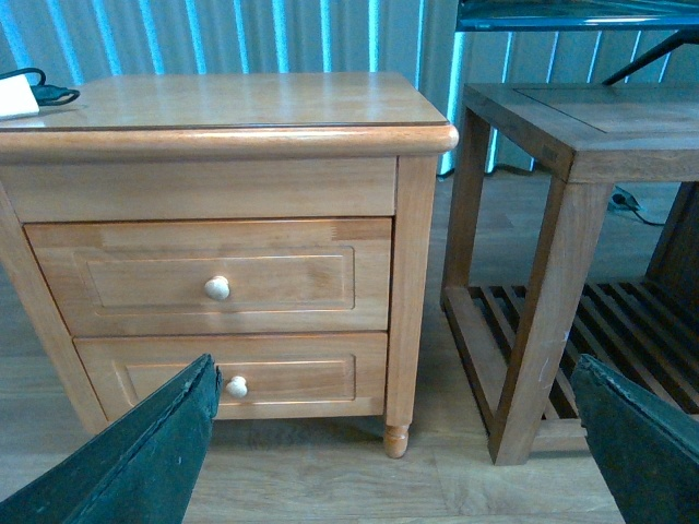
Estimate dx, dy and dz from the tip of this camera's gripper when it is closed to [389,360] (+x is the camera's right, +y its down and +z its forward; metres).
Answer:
(0.041, 0.094, 0.441)

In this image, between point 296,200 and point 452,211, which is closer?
point 296,200

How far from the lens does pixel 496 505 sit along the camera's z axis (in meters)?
0.591

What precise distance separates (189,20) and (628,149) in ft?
4.746

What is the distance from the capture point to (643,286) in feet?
3.115

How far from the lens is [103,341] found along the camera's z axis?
50.2cm

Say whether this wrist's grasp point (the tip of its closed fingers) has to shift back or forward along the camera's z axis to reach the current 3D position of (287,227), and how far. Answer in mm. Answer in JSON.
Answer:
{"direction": "forward", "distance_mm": 338}

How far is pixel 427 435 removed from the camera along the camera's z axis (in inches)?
27.15

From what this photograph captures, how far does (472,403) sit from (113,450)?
745 millimetres

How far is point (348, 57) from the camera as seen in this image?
1.466 metres

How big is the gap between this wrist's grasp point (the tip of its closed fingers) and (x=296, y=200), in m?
0.340

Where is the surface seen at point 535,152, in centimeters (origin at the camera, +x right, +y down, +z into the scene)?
(20.8, -12.9, 48.6)

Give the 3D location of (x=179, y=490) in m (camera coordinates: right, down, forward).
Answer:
(-0.032, 0.042, 0.081)

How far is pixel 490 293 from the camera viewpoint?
0.918 metres

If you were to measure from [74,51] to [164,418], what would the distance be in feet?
5.895

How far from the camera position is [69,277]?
454 mm

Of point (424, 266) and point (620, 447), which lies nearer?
point (620, 447)

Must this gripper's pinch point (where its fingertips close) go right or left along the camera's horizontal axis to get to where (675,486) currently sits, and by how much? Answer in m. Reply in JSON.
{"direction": "right", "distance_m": 0.047}

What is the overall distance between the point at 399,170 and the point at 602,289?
74.8 cm

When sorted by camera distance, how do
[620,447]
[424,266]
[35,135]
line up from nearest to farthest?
[620,447]
[35,135]
[424,266]

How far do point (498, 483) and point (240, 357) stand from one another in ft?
1.347

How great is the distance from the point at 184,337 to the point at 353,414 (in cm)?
24.7

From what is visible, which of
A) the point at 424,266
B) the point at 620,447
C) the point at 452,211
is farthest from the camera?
the point at 452,211

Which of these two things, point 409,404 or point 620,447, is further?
point 409,404

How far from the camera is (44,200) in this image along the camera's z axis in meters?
0.407

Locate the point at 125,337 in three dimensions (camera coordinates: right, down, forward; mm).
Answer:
(-261, 82, 501)

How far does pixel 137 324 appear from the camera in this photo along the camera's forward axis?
0.492 m
